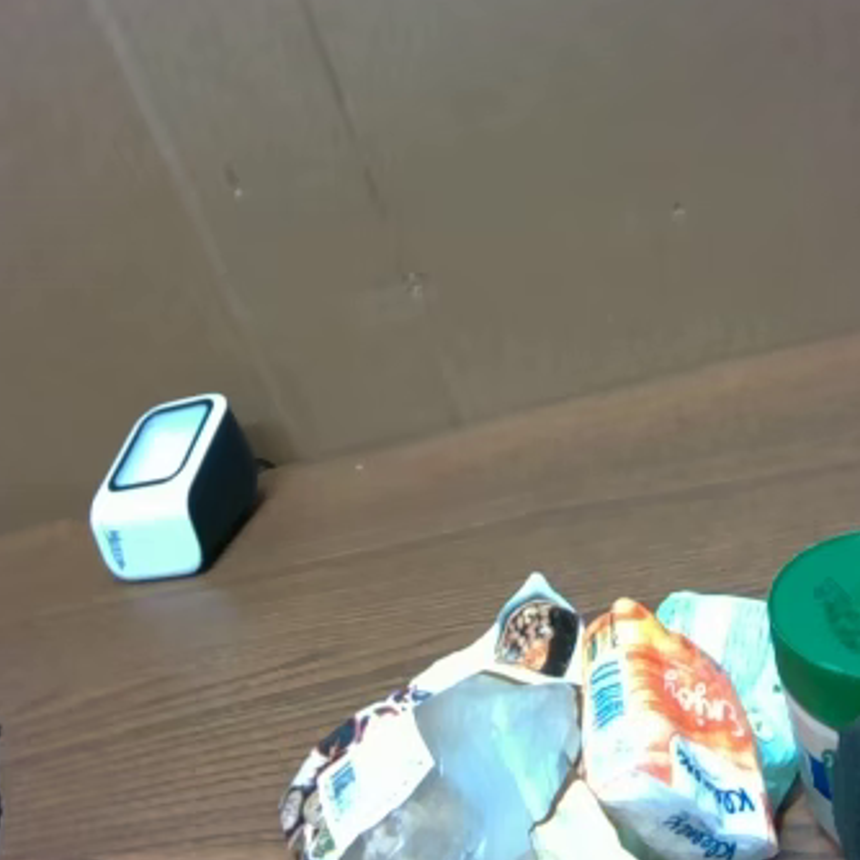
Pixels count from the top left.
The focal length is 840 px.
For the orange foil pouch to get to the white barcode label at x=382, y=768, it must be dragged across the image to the left.
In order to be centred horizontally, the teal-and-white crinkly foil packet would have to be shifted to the left.
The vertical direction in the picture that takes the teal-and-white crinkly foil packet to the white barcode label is down.
